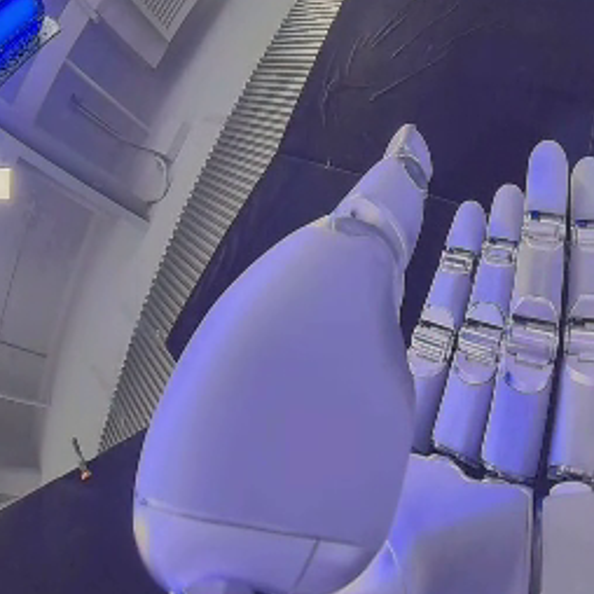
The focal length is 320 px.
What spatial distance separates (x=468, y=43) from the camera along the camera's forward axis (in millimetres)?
814

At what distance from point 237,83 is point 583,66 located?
1560mm

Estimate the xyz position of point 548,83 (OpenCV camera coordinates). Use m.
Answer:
(0.697, -0.493, 0.629)

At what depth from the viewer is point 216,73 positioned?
5.480 ft

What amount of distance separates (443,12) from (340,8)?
0.528 meters

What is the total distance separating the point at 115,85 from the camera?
66.57 inches

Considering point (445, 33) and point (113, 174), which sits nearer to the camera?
point (445, 33)

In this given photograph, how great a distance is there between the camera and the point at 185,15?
5.739 feet

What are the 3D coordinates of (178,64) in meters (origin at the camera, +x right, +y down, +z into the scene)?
(-0.835, -1.196, 1.851)

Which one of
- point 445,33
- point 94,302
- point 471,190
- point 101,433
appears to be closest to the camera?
point 471,190

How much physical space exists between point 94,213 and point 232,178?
116.7 centimetres

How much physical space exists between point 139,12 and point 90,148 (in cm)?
71.9

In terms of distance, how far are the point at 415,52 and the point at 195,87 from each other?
1.345 m

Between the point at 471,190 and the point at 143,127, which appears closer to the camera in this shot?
the point at 471,190

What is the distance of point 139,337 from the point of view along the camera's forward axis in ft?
4.761

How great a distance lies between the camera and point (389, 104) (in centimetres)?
94.1

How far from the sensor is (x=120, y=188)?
175.8 centimetres

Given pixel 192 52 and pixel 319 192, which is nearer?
pixel 319 192

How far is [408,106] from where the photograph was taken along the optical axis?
89.6cm

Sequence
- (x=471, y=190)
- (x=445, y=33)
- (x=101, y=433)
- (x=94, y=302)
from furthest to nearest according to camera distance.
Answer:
1. (x=94, y=302)
2. (x=101, y=433)
3. (x=445, y=33)
4. (x=471, y=190)

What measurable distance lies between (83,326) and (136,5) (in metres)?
1.546

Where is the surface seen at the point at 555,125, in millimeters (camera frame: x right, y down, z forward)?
(664, -363, 597)

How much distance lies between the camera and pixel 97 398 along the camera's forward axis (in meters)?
1.540
